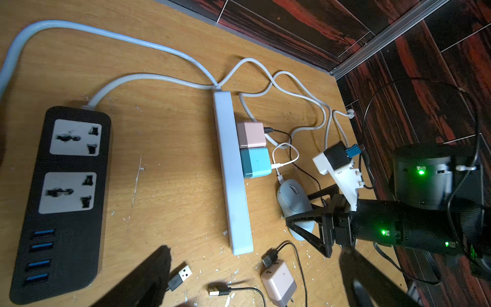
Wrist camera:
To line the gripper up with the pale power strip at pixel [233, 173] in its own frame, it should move 1.0 inches to the left and 1.6 inches down.
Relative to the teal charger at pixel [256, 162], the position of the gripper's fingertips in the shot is lower.
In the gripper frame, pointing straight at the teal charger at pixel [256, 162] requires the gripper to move down.
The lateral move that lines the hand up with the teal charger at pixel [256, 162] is 0.3 inches to the right.
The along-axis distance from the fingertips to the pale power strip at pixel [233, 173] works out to 5.5 inches.
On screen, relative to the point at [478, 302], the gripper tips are higher.
